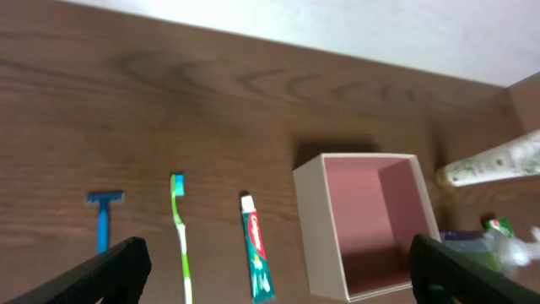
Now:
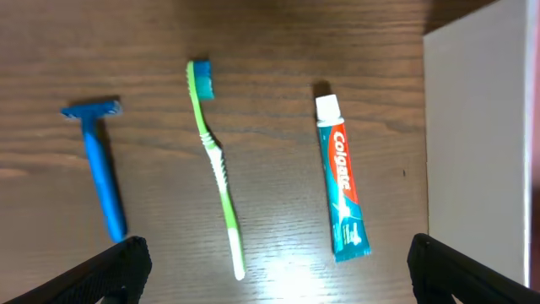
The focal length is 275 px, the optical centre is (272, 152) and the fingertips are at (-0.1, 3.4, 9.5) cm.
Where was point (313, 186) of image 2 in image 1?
[239, 250]
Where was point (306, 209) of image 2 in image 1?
[235, 266]
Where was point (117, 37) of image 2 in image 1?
[130, 158]
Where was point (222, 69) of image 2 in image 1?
[189, 180]
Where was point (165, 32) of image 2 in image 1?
[159, 158]
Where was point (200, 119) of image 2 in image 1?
[174, 206]
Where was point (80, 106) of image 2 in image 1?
[99, 195]
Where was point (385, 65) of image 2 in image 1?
[275, 184]
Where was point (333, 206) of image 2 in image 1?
[251, 261]
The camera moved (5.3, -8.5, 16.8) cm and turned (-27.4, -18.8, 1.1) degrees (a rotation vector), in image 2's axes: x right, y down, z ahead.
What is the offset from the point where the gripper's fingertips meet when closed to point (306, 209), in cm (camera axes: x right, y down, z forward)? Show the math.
In image 1: (235, 266)
Lens distortion: small
Corrected for the turn = (235, 266) rotated by (27.4, 18.8, -1.1) degrees = (328, 128)
Shift in y = 128 - 209 = -81 px
Pixels from centre = 128 - 152 = -24 px
Depth = (focal length × move down - pixels from centre × move ahead) / shift = (275 × (-8.5) - (-24) × 16.8) / (-81) = (-2337.5 - (-403.2)) / (-81) = -1934.3 / (-81) = 23.9 cm
Right of the camera = (x - centre x) × depth / focal length = (306 - 272) × 23.9 / 275 = 3.0 cm
Down from the camera = (y - centre y) × depth / focal length = (209 - 152) × 23.9 / 275 = 5.0 cm
Offset = (right, down, depth) - fingertips = (3.0, 5.0, 23.9) - (-0.1, 3.4, 9.5) = (3.1, 1.6, 14.4) cm
Would closing now pinch that exact spot? no
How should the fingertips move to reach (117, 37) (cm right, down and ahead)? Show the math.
In image 1: (130, 158)
Lens distortion: small
Corrected for the turn = (130, 158) rotated by (27.4, 18.8, -1.1) degrees = (222, 25)
Shift in x = 222 - 117 = 105 px
Pixels from centre = 222 - 272 = -50 px
Depth = (focal length × move right - pixels from centre × move ahead) / shift = (275 × 5.3 - (-50) × 16.8) / 105 = (1457.5 - (-840)) / 105 = 2297.5 / 105 = 21.9 cm
Right of the camera ≈ -12.5 cm
Down from the camera ≈ -9.3 cm
Offset = (right, down, depth) - fingertips = (-12.5, -9.3, 21.9) - (-0.1, 3.4, 9.5) = (-12.4, -12.7, 12.4) cm
Would closing now pinch that exact spot? no
